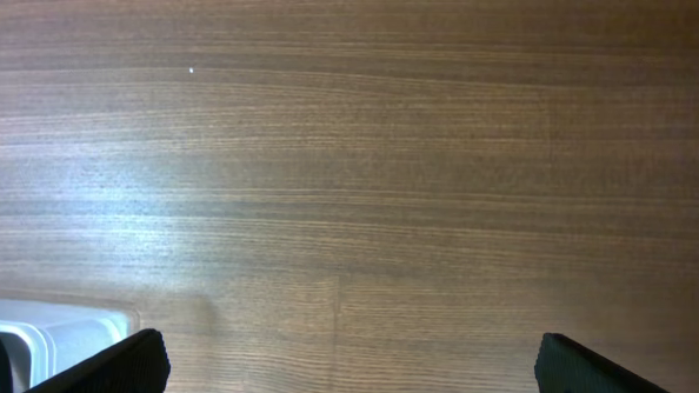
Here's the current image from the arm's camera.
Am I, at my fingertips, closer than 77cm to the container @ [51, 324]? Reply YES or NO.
YES
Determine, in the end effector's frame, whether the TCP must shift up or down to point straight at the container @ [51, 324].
down
